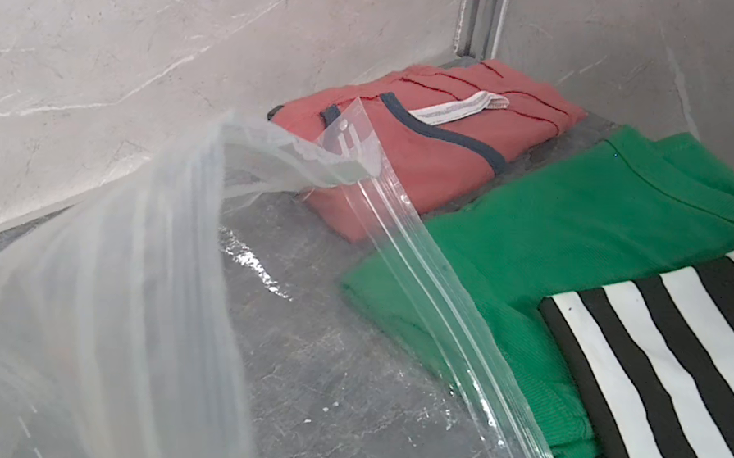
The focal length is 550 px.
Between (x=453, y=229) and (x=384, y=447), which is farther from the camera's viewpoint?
(x=453, y=229)

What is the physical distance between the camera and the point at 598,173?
0.519m

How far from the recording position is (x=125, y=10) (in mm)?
464

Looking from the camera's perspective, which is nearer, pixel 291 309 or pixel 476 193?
pixel 291 309

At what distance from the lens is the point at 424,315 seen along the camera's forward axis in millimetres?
389

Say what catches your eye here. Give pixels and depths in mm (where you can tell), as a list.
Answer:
- zip-seal strip [504,434]: 332 mm
- vacuum bag [80,332]

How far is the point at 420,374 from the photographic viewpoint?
0.357 metres

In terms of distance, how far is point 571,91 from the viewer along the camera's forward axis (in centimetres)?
71.2

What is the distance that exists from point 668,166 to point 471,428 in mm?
306

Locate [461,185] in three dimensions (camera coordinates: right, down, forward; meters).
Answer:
(0.070, -0.031, 0.493)

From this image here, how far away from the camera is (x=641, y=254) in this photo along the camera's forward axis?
44.8cm

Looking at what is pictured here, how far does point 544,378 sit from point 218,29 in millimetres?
403

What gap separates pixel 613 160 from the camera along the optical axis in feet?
1.759

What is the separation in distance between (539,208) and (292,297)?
0.207 metres

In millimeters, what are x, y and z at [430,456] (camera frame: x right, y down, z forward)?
(33, 120, 315)

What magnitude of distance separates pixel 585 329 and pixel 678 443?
0.238 ft

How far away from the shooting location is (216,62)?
0.547 m
